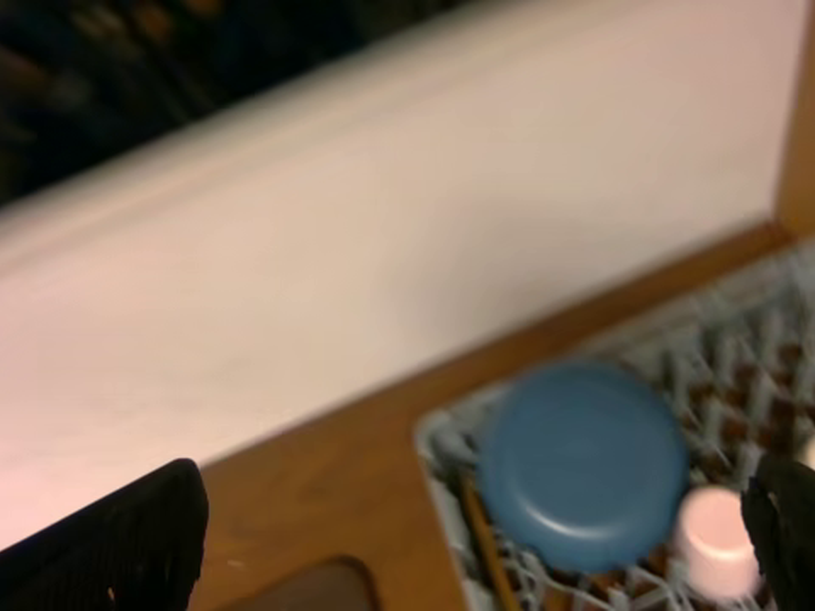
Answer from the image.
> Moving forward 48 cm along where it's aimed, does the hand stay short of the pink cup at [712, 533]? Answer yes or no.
no
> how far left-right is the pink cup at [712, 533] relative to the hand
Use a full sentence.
To be in line with the pink cup at [712, 533], the fingertips should slide 19.0 cm to the right.
